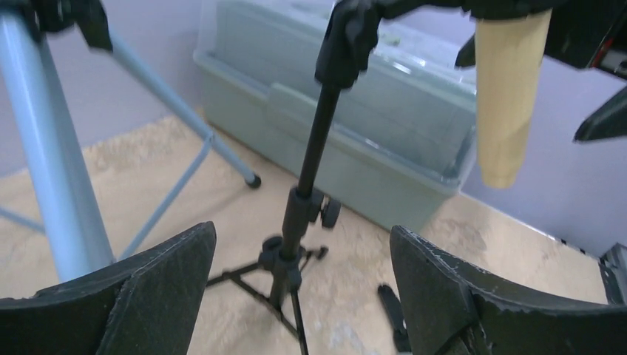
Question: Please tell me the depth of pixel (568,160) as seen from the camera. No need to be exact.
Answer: The camera is 0.50 m from pixel (568,160).

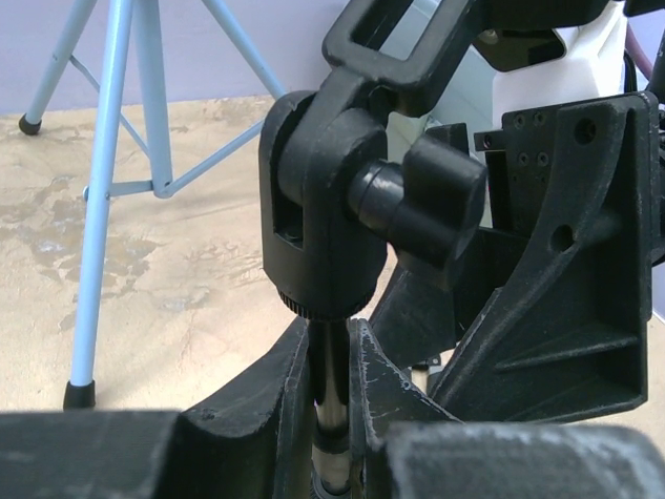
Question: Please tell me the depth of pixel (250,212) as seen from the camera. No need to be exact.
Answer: The camera is 0.51 m from pixel (250,212).

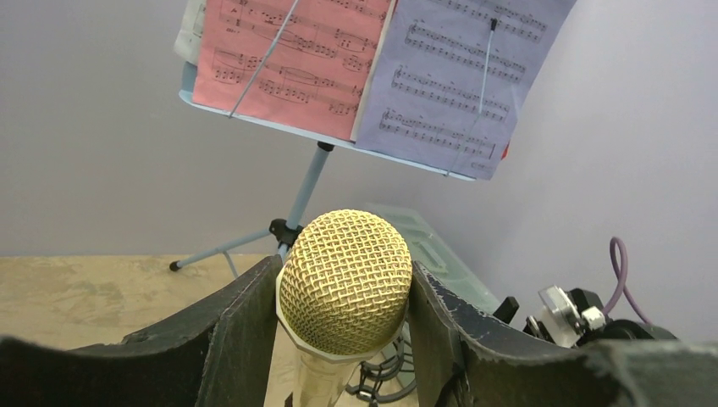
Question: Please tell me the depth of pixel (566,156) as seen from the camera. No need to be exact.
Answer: The camera is 0.77 m from pixel (566,156).

